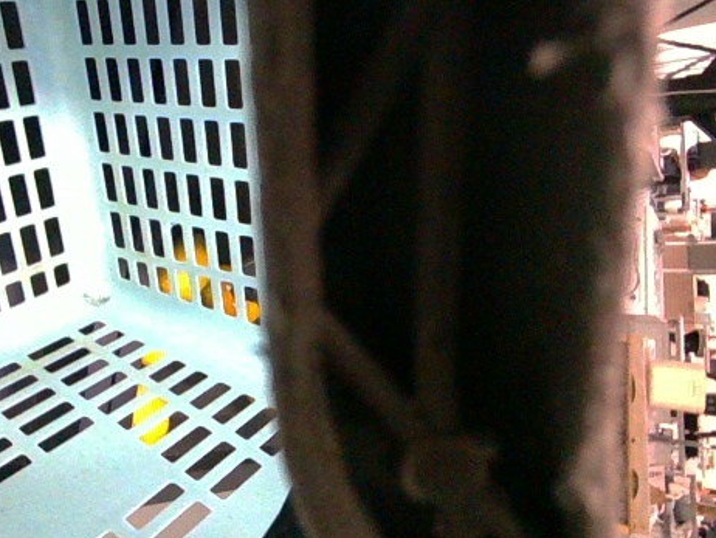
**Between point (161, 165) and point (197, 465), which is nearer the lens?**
Point (197, 465)

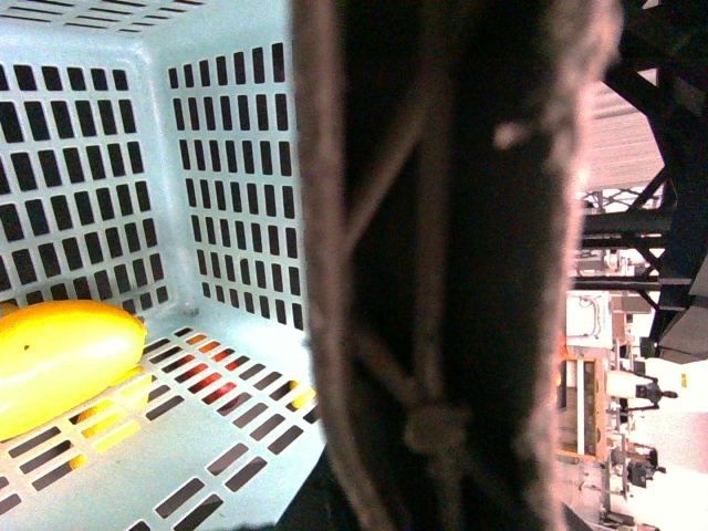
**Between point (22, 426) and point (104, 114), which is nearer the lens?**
Point (22, 426)

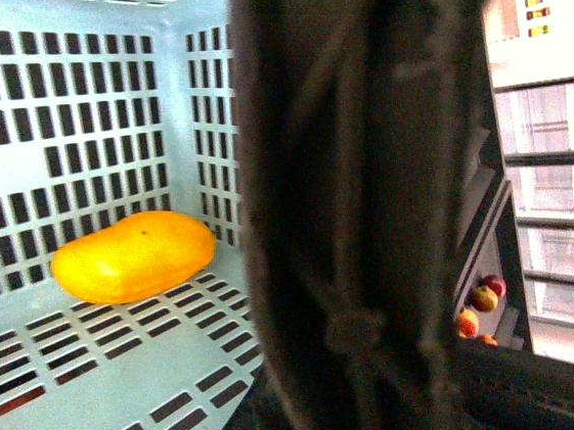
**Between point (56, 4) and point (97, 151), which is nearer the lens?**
Point (56, 4)

